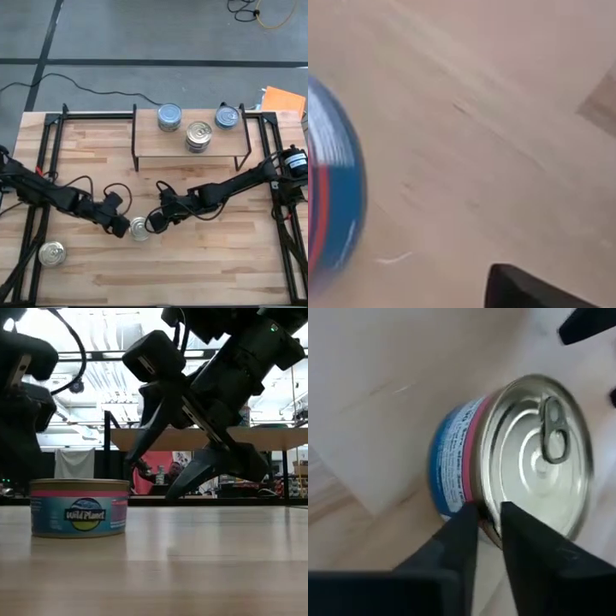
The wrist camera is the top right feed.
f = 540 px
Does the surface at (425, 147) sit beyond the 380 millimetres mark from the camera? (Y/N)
N.
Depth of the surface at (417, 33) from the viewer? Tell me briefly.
The surface at (417, 33) lies at roughly 152 millimetres from the camera.
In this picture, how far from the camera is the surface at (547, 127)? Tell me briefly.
The surface at (547, 127) has a depth from the camera of 140 millimetres.
